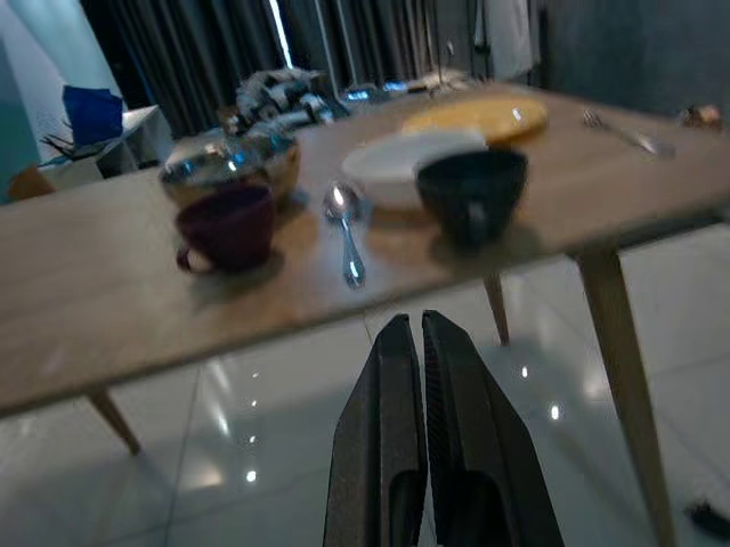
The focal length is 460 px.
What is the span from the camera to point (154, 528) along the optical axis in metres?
1.01

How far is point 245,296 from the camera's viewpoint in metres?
0.41

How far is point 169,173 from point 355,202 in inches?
9.25

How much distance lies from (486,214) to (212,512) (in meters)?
0.95

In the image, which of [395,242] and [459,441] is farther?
[395,242]

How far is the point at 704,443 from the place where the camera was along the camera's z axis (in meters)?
0.90

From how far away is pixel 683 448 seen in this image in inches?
35.25

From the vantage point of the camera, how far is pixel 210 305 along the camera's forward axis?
1.354 feet

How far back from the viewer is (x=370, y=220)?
0.49 m

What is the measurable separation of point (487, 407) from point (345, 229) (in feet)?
1.36

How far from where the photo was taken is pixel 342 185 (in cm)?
55.1

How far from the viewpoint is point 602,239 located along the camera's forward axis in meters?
0.37

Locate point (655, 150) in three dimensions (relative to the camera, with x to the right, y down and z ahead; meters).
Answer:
(0.286, -0.114, 0.459)

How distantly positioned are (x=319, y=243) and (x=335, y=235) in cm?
1.9

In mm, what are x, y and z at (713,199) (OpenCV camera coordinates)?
(283, -54, 379)

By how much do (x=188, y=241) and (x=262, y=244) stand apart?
68 millimetres

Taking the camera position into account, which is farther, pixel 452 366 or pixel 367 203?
pixel 367 203

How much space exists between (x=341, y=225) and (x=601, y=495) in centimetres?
73.9

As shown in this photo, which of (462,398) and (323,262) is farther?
(323,262)

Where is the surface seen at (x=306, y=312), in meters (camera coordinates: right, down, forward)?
(-0.047, 0.037, 0.377)

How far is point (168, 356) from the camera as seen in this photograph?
0.36 metres

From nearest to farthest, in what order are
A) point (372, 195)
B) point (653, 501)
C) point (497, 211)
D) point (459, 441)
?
point (459, 441), point (497, 211), point (372, 195), point (653, 501)

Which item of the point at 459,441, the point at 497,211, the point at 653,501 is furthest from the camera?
the point at 653,501
